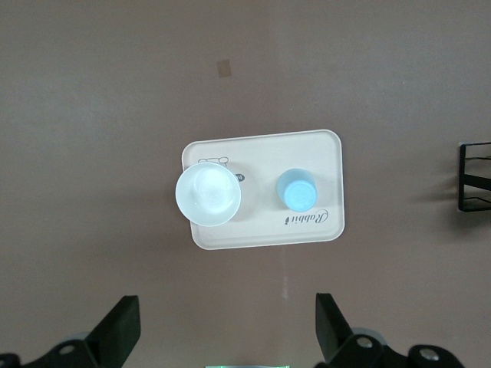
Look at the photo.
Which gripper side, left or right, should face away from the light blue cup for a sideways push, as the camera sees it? Left
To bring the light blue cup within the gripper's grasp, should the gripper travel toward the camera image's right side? Yes
